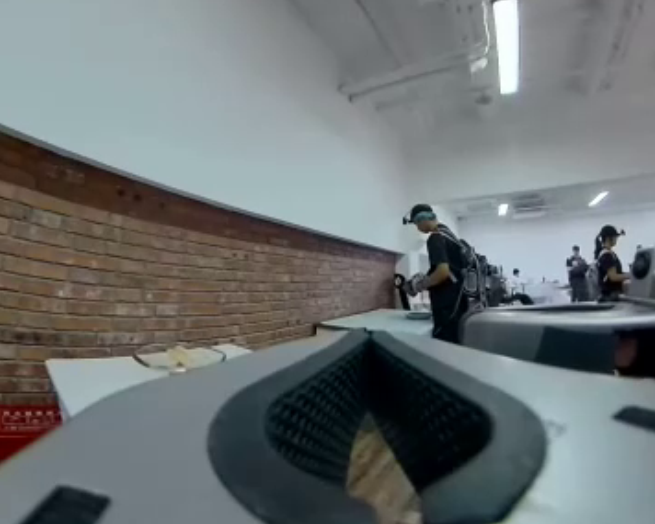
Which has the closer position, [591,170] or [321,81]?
[321,81]

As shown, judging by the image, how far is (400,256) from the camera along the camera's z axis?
12.274 ft

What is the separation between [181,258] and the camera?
128.4cm

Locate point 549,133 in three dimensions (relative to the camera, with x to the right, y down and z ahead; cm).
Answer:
(287.0, -154.5, 264.9)

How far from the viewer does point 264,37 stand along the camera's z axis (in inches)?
55.12

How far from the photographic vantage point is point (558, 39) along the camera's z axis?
5.382 ft

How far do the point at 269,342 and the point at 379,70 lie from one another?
2.69m

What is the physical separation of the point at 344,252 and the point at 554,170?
2838 mm

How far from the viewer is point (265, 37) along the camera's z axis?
141.4 centimetres

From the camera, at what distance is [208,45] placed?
109.8 centimetres

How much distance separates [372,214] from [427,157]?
1563 millimetres

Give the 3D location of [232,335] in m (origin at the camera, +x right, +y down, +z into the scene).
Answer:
(-0.517, 0.412, 1.543)

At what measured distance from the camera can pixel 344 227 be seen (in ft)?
7.58

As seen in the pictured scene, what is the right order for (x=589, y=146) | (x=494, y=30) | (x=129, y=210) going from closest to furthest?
1. (x=129, y=210)
2. (x=494, y=30)
3. (x=589, y=146)

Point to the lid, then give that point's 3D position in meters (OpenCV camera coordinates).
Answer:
(190, 357), at (-0.527, 0.382, 1.056)

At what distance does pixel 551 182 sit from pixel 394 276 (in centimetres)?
237.4

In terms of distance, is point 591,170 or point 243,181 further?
point 591,170

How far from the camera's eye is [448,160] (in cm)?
341.2
